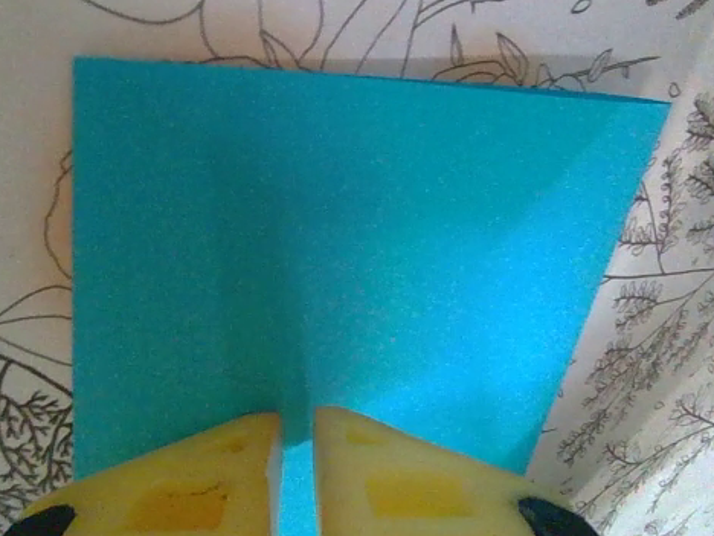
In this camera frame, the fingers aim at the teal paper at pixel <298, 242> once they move up.
